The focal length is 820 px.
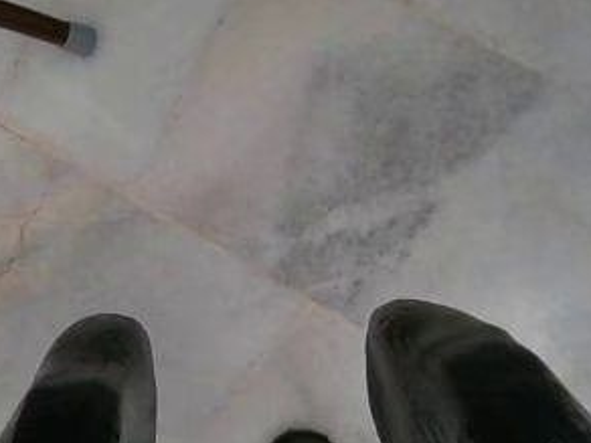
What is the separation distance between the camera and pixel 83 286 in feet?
2.189

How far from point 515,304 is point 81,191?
0.362 meters

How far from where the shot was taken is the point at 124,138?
0.689 meters

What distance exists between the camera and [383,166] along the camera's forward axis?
68.4cm

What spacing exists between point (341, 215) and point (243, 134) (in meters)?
0.105

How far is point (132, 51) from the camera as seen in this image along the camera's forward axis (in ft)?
2.303

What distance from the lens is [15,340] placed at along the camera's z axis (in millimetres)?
659

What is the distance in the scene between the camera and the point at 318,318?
26.09 inches

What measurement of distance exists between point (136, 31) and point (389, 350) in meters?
0.651

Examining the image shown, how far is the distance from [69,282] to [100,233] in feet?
0.158

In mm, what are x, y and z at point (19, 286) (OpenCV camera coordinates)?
(-233, 55, 667)

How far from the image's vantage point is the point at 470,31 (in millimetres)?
705

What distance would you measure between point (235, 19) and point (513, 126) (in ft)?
0.804

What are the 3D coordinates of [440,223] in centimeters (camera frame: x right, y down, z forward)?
(11.3, 0.3, 67.7)

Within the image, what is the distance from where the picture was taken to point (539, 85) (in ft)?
2.289

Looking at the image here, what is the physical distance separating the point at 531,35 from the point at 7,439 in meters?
0.693

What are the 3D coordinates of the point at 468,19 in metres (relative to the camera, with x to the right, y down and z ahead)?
(0.140, -0.166, 0.707)

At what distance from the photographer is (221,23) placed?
0.706m
